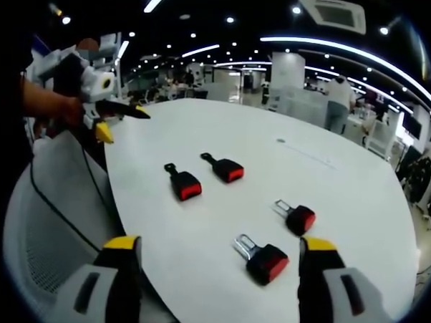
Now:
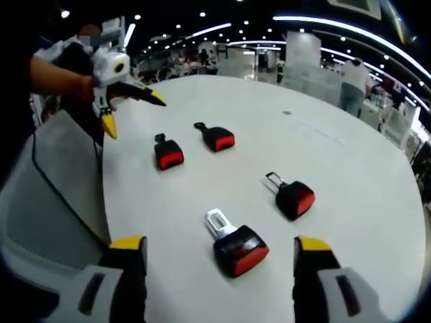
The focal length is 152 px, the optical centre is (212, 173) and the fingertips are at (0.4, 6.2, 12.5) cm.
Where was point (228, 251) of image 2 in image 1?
[259, 266]
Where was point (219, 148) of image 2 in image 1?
[231, 179]
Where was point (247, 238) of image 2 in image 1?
[273, 253]
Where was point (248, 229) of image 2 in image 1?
[272, 246]
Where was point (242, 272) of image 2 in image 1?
[271, 280]
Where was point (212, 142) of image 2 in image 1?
[225, 174]
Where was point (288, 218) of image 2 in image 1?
[296, 235]
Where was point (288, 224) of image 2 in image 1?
[297, 239]
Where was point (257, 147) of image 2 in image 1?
[262, 177]
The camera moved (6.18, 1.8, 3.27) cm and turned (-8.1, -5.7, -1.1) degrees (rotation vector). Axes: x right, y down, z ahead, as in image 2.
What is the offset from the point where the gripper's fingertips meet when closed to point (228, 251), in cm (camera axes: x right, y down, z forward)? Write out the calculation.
In image 1: (259, 266)
Lens distortion: too large to triangulate
Depth ≈ 13.6 cm
Right of the camera ≈ 1.6 cm
Down from the camera ≈ 7.8 cm
From the fingertips = (right, down, depth) - fingertips = (1.6, 7.8, 13.6) - (0.4, 6.2, 12.5) = (1.2, 1.6, 1.1) cm
Would the fingertips close on that exact spot? maybe
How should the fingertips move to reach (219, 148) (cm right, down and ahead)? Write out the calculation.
In image 1: (231, 179)
Lens distortion: small
With the camera's turn undone = (231, 179) rotated by (8.1, 5.7, 1.1) degrees = (247, 158)
Disparity in x = 247 - 219 = 28 px
Pixels from centre = 247 - 212 = 35 px
Depth = (focal length × move right - pixels from centre × move ahead) / disparity = (152 × 6.18 - 35 × 3.27) / 28 = (939.36 - 114.45) / 28 = 824.91 / 28 = 29.5 cm
Right of the camera = (x - centre x) × depth / focal length = (219 - 212) × 29.5 / 152 = 1.4 cm
Down from the camera = (y - centre y) × depth / focal length = (148 - 173) × 29.5 / 152 = -4.9 cm
From the fingertips = (right, down, depth) - fingertips = (1.4, -4.9, 29.5) - (0.4, 6.2, 12.5) = (1.0, -11.1, 17.0) cm
Would the fingertips close on that exact spot? no
